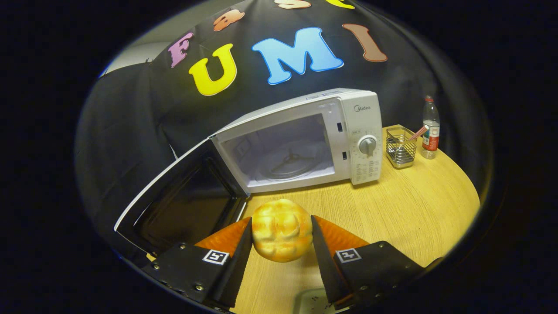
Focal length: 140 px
> Can the camera see the white microwave right now?
Yes
> Locate the round golden bread roll and estimate the distance from the camera (centimeters).
(281, 230), 10.9 centimeters
